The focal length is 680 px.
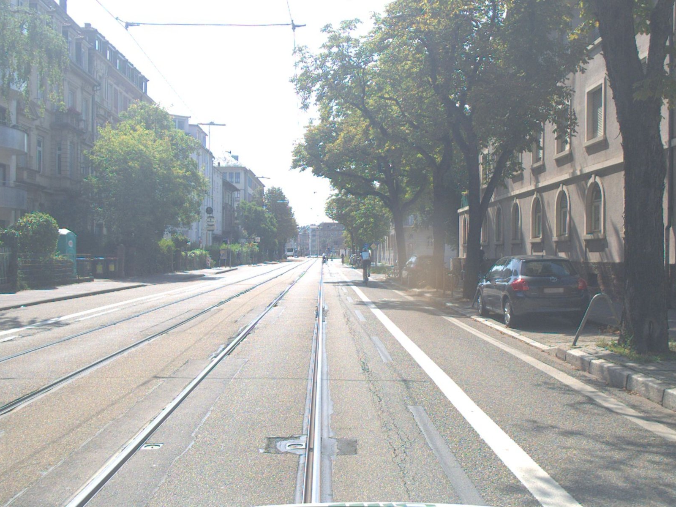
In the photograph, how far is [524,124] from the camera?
2111cm

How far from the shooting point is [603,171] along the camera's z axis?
21636 mm

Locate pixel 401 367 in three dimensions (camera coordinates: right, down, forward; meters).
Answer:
(0.86, 1.47, 9.28)

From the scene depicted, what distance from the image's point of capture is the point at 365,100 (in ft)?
88.7

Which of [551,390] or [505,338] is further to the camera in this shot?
[505,338]

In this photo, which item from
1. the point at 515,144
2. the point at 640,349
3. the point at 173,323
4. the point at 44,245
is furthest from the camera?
the point at 44,245

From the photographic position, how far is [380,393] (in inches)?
300

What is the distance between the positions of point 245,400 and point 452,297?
57.2 feet

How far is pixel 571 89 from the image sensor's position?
751 inches

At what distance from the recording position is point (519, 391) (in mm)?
8002

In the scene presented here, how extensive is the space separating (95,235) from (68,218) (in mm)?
3311

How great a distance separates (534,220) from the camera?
95.3 ft

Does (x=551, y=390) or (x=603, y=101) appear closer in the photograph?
(x=551, y=390)

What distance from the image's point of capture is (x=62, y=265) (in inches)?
1188

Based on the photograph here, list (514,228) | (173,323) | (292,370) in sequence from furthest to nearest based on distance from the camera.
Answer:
(514,228) > (173,323) > (292,370)

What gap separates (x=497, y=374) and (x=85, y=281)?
27150mm

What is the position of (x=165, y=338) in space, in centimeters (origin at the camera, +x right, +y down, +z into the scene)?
(-309, 145, 1226)

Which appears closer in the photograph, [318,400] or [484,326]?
[318,400]

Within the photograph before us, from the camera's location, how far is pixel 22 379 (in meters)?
8.38

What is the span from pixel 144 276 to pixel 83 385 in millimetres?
35929

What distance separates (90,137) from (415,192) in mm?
23588

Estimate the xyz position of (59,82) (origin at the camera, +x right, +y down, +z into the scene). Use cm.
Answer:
(-834, -489, 2050)

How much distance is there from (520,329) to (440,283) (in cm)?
1372
